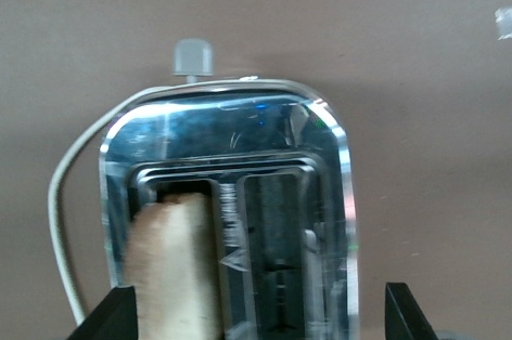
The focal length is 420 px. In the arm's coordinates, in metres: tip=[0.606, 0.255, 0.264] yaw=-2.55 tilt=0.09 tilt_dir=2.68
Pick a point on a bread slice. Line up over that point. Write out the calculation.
Bread slice: at (171, 244)
Spot straight below the gripper: (266, 210)
Error right in the image ≈ -0.051 m
Error up in the image ≈ -0.008 m
Image right, in the arm's axes = (cos(yaw), sin(yaw)) = (cos(-2.55), sin(-2.55)) = (-0.830, -0.558)
Image up, in the arm's axes = (-sin(yaw), cos(yaw)) = (0.558, -0.830)
Move = error right · image right + error up · image up = -0.051 · (-0.830, -0.558) + (-0.008) · (0.558, -0.830) = (0.038, 0.035) m
New position = tip + move = (0.606, 0.255) + (0.038, 0.035) = (0.644, 0.290) m
Distance to move = √(0.038² + 0.035²) = 0.052 m
Lined up to begin with (within 0.02 m)? 0.052 ≥ 0.02, so no
